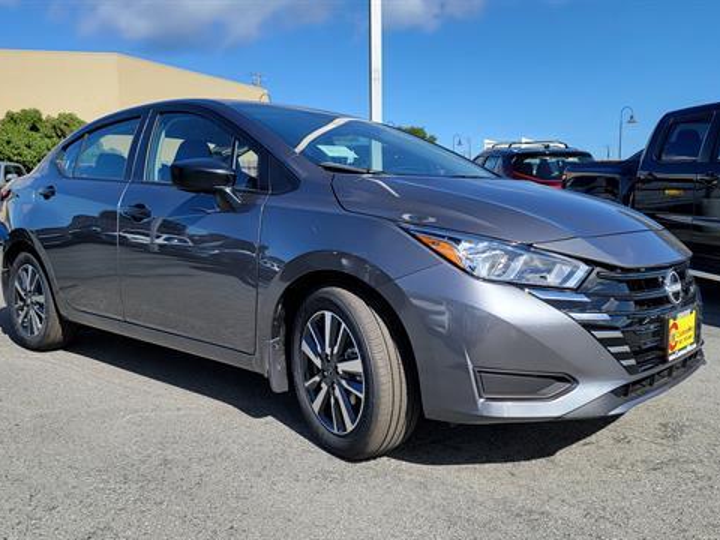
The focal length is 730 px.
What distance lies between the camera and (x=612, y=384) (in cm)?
278

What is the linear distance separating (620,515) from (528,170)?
9.17 meters

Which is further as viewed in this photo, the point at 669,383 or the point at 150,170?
the point at 150,170

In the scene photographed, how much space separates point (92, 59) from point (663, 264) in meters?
55.9

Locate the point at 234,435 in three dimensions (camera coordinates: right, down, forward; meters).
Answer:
(-0.59, 0.78, 3.42)

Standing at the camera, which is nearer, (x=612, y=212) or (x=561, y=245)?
(x=561, y=245)

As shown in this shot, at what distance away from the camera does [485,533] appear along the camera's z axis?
2500 mm

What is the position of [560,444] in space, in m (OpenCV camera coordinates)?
(0.91, 0.79, 3.31)

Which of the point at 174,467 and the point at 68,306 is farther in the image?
the point at 68,306

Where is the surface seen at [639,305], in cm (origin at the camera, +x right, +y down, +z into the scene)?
(111, 14, 289)

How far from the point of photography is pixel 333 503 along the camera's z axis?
273cm

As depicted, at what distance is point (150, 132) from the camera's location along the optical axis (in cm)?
417

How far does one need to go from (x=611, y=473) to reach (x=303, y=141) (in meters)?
2.05

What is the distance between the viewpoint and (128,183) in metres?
4.13

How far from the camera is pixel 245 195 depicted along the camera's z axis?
3451mm

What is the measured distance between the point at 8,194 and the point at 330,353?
3354mm

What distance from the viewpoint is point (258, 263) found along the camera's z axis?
330cm

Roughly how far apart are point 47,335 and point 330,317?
2.62 meters

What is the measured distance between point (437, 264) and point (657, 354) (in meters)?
1.01

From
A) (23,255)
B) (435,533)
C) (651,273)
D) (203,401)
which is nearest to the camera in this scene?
(435,533)

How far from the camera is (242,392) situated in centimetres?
410

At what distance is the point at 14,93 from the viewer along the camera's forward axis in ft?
170

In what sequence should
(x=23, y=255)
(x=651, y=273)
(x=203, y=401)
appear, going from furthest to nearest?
(x=23, y=255) > (x=203, y=401) > (x=651, y=273)
